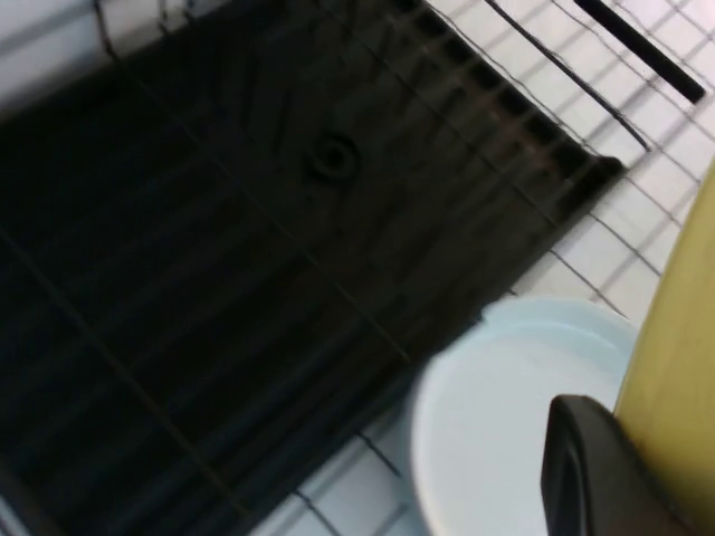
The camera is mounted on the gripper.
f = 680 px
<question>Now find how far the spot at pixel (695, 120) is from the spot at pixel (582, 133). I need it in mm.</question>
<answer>124 mm</answer>
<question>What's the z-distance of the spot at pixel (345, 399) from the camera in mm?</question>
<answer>417 mm</answer>
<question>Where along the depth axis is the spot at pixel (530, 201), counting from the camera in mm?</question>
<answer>521 mm</answer>
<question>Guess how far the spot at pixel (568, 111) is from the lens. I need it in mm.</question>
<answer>576 mm</answer>
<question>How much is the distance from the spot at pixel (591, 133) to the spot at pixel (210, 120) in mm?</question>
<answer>311 mm</answer>
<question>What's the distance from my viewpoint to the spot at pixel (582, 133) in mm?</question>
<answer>567 mm</answer>
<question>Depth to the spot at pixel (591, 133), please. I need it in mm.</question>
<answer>570 mm</answer>
